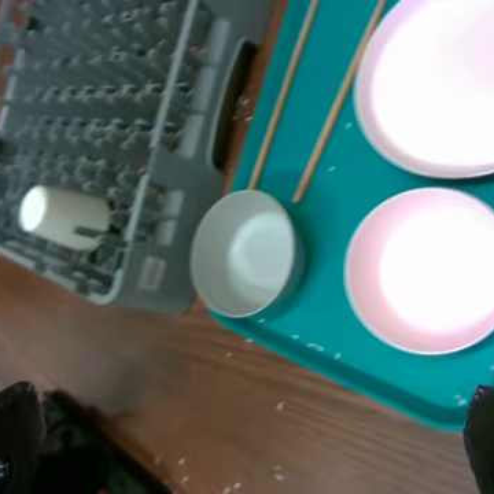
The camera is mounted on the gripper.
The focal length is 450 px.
How far left or right should I steer the arm to line up with the pale pink-white plate @ (434,255)? Reply in plain English. Something like 139 mm right.
What is the projected distance from the fingertips to the pale pink-white plate @ (434,255) along the approach direction? Reply in plain English. 237 mm from the fingertips.
